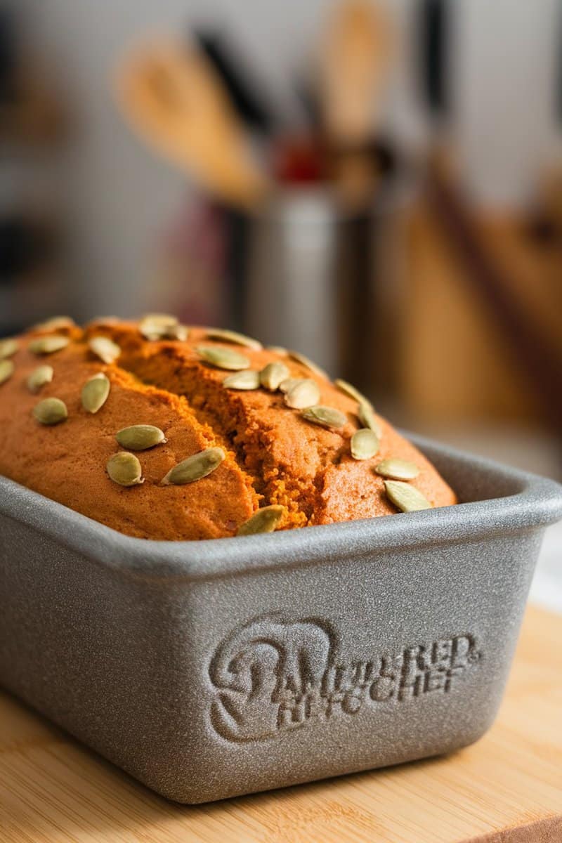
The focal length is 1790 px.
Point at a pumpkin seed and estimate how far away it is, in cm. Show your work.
Location: (194, 467)
Opposite edges: (161, 484), (223, 452)
Span in the image = √((223 - 161)² + (484 - 452)²) = 70 px
Actual span ≈ 1.6 cm
Depth = focal length · actual span / span in the image = 1790 · 1.6 / 70 = 40.9 cm
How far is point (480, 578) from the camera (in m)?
0.41
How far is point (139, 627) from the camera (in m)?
0.39
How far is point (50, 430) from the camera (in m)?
0.44
